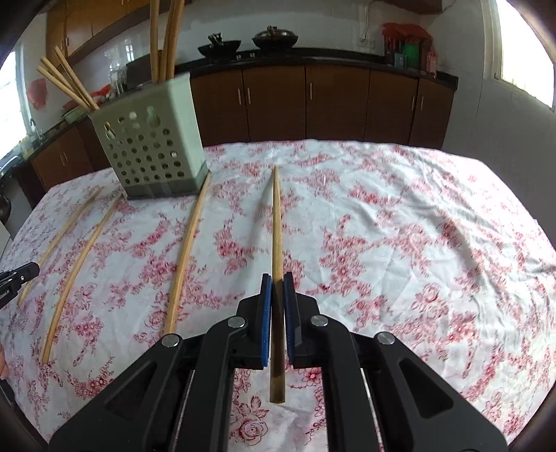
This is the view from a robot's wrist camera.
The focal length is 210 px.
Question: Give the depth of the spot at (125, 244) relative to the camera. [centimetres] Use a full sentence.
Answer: The camera is separated from the spot at (125, 244) by 19.6 cm.

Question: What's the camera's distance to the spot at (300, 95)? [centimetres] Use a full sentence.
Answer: Relative to the camera, the spot at (300, 95) sits at a depth of 114.4 cm.

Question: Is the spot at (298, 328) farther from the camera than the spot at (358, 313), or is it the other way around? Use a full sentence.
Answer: Between the spot at (298, 328) and the spot at (358, 313), the object deeper in the scene is the spot at (358, 313).

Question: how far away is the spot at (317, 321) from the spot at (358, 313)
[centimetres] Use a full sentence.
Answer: The spot at (358, 313) and the spot at (317, 321) sit about 7.9 cm from each other.

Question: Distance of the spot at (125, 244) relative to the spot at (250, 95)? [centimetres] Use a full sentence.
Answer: The estimated distance from the spot at (125, 244) to the spot at (250, 95) is 125.2 cm.

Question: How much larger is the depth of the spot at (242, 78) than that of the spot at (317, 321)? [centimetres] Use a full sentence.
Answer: From the camera, the spot at (242, 78) is more distant than the spot at (317, 321) by 98.0 cm.

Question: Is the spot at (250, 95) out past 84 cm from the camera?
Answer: Yes

